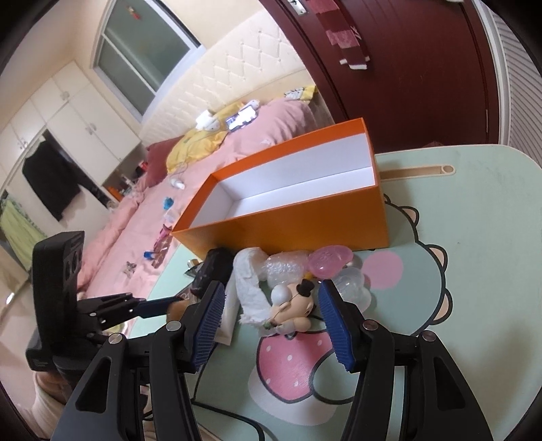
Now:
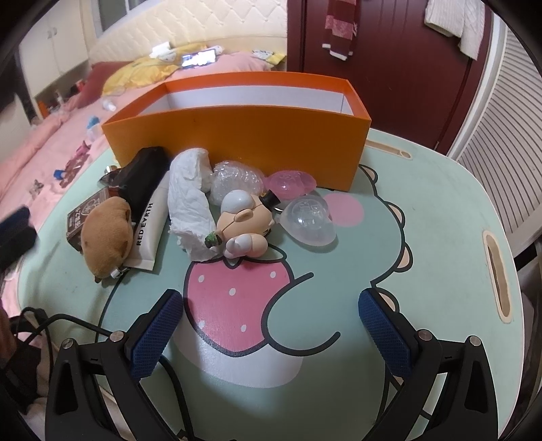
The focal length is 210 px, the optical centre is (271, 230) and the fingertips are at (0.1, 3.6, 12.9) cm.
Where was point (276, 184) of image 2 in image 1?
[315, 267]
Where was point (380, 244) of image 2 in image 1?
[418, 298]
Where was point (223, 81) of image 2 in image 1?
[262, 160]
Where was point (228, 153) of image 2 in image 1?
[276, 242]
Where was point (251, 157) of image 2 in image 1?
[295, 242]
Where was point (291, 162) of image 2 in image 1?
[328, 238]
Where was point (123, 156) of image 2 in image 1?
[198, 251]
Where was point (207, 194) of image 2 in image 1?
[264, 285]
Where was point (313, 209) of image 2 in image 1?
[345, 285]
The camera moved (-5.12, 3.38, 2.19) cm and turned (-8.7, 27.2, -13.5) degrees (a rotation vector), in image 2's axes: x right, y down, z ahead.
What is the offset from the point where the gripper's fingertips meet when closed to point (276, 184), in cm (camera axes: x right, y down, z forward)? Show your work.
Match in image 1: (315, 267)
Lens distortion: small
Without the rotation = (315, 267) rotated by (8.7, -27.2, 13.5) degrees = (208, 232)
Parallax in x = 208 - 276 = -68 px
Pixels from centre = 208 - 271 = -63 px
Depth = (focal length · move right - pixels from centre · move ahead) / parallax = (210 · (-5.12) - (-63) · 2.19) / (-68) = (-1075.2 - (-137.97)) / (-68) = -937.23 / (-68) = 13.8 cm
Right of the camera = (x - centre x) · depth / focal length = (276 - 271) · 13.8 / 210 = 0.3 cm
Down from the camera = (y - centre y) · depth / focal length = (184 - 230) · 13.8 / 210 = -3.0 cm
From the fingertips = (right, down, depth) - fingertips = (0.3, -3.0, 13.8) - (0.1, 3.6, 12.9) = (0.2, -6.6, 0.9) cm
Would the fingertips close on that exact spot? no
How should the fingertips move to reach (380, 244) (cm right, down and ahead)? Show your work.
Match in image 1: (418, 298)
Lens distortion: too large to triangulate
Depth ≈ 13.7 cm
Right of the camera ≈ 8.0 cm
Down from the camera ≈ 1.0 cm
From the fingertips = (right, down, depth) - fingertips = (8.0, 1.0, 13.7) - (0.1, 3.6, 12.9) = (7.9, -2.6, 0.8) cm
Would the fingertips close on that exact spot? no
